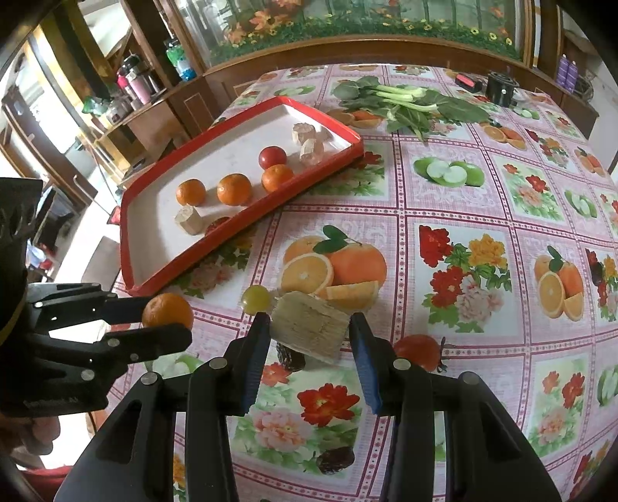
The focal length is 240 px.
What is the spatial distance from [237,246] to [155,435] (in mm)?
195

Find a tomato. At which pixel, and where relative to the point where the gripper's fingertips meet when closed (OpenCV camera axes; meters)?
[419,347], offset (0.069, 0.019, -0.001)

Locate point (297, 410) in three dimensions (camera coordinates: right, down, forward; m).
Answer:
(-0.007, 0.110, 0.145)

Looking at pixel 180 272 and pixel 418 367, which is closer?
pixel 418 367

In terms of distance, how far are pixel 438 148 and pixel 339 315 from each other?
247 mm

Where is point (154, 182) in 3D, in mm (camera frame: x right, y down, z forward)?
(-236, -116, 299)

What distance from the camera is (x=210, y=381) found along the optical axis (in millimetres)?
66

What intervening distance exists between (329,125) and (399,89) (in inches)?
5.72

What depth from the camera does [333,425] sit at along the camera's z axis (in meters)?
0.135

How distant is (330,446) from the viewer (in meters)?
0.127

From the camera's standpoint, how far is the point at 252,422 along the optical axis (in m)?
0.145

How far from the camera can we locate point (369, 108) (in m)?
0.295

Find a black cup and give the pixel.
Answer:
(501,88)

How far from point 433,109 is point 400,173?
0.137m

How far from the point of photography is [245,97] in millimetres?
409

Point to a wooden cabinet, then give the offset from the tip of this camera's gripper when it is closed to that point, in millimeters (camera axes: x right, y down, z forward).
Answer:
[162, 111], offset (-819, -862, 843)

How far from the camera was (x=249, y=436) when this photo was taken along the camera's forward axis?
13.9cm

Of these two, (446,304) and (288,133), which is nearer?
(446,304)

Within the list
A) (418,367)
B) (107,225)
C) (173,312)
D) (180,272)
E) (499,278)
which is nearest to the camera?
(418,367)

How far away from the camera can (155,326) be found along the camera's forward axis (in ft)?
0.353
